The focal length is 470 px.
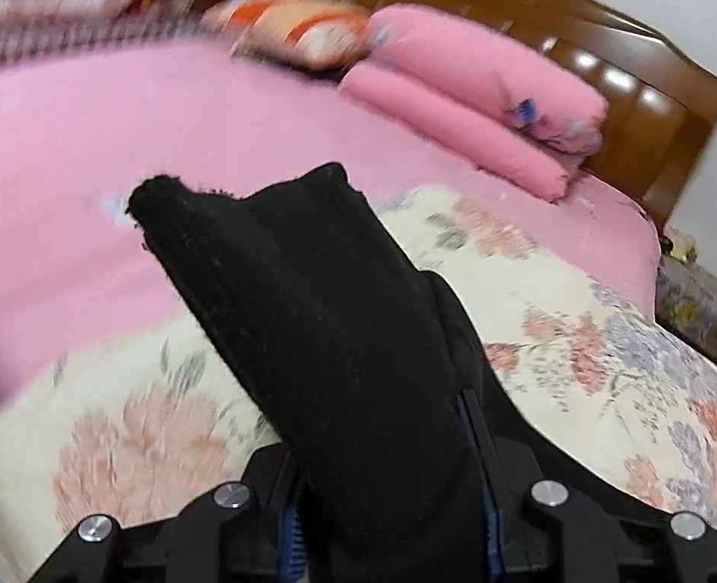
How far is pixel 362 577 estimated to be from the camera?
7.8 centimetres

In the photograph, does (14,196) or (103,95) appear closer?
(14,196)

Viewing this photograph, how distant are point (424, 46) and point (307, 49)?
0.355 m

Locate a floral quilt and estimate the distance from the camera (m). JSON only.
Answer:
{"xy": [607, 338], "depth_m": 0.433}

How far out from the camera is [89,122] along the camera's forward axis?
71.3cm

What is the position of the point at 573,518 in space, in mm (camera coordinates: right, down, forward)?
(36, 39, 67)

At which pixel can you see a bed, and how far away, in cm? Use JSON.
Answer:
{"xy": [78, 156], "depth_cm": 61.5}

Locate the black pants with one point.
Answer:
(320, 308)

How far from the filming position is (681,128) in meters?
1.225

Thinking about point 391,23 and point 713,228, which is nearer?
point 391,23

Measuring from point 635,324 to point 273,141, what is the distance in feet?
2.217

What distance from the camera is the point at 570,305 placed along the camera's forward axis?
0.456 m

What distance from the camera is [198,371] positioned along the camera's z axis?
0.273 metres

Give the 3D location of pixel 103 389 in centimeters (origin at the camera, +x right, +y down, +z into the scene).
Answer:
(-14.9, 5.6, 23.8)

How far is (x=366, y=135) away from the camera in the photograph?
3.284ft

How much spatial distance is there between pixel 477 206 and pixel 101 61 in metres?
1.112

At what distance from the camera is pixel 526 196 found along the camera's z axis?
1.022 metres

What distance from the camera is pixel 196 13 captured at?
224.6cm

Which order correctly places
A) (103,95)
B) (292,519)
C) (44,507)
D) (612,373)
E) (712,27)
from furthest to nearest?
1. (712,27)
2. (103,95)
3. (612,373)
4. (44,507)
5. (292,519)

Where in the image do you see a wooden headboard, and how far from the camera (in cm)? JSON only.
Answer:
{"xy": [615, 51], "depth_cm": 126.2}

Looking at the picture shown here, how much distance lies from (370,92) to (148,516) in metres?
1.159
